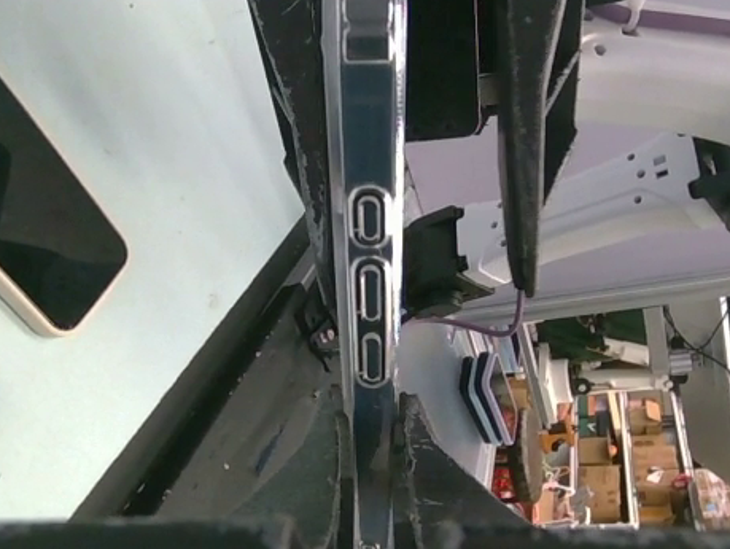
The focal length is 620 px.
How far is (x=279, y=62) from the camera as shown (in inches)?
5.84

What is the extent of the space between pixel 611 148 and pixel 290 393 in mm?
533

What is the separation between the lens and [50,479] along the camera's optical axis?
0.302 m

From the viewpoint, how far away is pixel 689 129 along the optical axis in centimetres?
34.7

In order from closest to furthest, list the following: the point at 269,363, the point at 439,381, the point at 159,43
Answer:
1. the point at 159,43
2. the point at 269,363
3. the point at 439,381

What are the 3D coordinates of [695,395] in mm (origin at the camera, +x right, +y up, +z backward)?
(597, -218, -1085)

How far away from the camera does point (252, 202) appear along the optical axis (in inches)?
20.15

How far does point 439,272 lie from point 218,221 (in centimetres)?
19.2

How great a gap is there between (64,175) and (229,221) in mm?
158

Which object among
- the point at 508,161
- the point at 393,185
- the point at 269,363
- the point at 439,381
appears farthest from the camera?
the point at 439,381

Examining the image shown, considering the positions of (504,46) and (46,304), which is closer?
(504,46)

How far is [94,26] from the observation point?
38.6 cm

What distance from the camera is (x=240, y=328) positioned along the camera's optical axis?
47.2 centimetres

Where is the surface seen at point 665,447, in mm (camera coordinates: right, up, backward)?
(1776, -1022, -3539)

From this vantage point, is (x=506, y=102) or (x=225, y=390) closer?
(x=506, y=102)

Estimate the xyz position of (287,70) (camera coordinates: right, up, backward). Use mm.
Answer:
(-18, 47, -148)

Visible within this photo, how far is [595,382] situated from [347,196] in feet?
5.369

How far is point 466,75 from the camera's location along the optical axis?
0.187 metres

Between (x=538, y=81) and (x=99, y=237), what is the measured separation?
27.7 cm

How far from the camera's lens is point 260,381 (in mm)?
476

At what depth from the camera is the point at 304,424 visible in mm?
521

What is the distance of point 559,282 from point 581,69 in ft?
2.172

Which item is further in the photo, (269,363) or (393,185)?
(269,363)
